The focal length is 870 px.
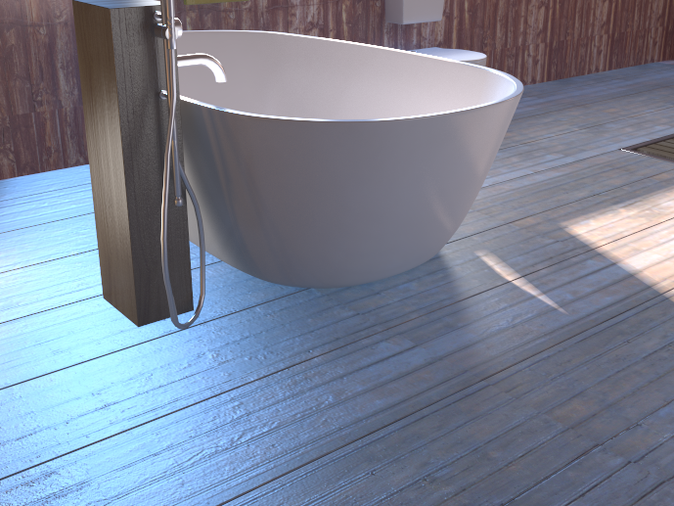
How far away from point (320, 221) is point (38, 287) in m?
1.03

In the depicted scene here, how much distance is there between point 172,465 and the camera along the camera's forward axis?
204cm

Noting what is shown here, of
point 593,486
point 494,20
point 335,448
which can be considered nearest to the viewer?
point 593,486

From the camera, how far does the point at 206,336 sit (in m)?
2.63

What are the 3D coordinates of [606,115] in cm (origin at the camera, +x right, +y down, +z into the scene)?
(166, -84, 526)

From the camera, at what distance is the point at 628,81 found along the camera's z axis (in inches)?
247

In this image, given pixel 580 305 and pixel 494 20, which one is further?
pixel 494 20

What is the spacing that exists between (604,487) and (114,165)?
159 cm

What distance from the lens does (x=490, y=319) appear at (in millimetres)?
2718

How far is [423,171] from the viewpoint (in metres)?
2.60

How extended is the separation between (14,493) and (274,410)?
634mm

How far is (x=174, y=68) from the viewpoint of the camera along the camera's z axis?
2401 mm

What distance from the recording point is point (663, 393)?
2.31 m

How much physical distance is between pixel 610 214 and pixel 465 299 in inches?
43.2

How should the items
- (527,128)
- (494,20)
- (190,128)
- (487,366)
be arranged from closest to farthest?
1. (487,366)
2. (190,128)
3. (527,128)
4. (494,20)

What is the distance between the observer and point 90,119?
2.61 meters

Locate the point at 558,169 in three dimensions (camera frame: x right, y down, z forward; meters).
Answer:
(1.09, -0.41, 4.21)

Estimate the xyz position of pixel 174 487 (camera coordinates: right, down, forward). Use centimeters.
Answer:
(-36, 52, 197)

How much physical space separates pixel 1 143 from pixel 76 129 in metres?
0.36

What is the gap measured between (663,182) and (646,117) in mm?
1346

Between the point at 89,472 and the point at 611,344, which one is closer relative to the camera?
the point at 89,472

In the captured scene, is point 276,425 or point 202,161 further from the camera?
point 202,161

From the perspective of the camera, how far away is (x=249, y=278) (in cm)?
302
